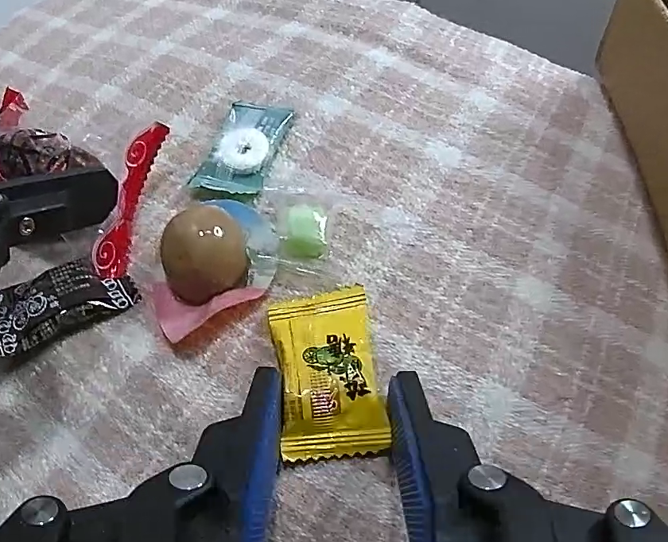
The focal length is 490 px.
Looking through the camera, the surface at <420, 258> is about 15.0 centimetres away.
From the lens, the surface at <429, 142> is about 17.6 centimetres away.
The surface at <398, 516> appears at a camera distance of 11.1 centimetres.
The extra depth of the surface at <273, 133> over the surface at <384, 263> is 2.3 centimetres.
Measured from the camera, the surface at <40, 133> is 13.7 centimetres away.
Looking through the camera, the surface at <119, 416> is about 12.4 centimetres away.
Between the surface at <420, 258> and the surface at <429, 142>, the distance is 5.2 centimetres.
